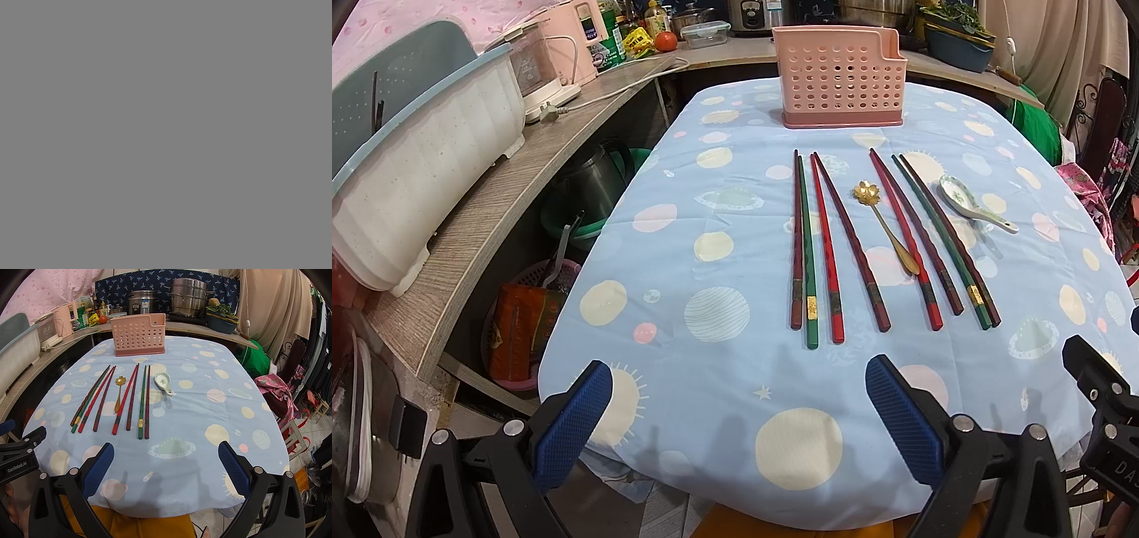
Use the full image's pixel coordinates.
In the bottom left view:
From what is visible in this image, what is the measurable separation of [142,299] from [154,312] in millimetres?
165

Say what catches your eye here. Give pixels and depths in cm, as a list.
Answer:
- blue planet-print tablecloth [203,401]: 27.6 cm
- white ceramic spoon [163,383]: 31.4 cm
- gold flower-shaped spoon [119,393]: 28.8 cm
- pink perforated utensil holder [139,334]: 37.6 cm

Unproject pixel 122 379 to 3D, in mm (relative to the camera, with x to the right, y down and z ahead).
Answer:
(-114, -75, 313)

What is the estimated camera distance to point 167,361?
0.39 metres

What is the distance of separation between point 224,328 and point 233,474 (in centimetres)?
89.8

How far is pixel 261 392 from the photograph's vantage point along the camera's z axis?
0.80 m

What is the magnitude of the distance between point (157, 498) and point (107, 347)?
1.999ft

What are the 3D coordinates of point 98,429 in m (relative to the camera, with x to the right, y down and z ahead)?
(-0.130, 0.042, 0.218)

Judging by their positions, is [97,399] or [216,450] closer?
[216,450]

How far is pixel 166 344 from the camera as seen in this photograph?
50.8cm

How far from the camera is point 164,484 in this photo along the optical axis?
16.1cm

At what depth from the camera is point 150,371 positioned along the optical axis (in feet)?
1.15

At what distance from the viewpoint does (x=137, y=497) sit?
14.4 centimetres

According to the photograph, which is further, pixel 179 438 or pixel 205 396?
pixel 205 396

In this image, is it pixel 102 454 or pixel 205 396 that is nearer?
pixel 102 454

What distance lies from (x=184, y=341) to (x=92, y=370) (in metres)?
0.42

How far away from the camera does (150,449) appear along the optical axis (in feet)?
0.65

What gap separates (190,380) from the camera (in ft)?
1.07
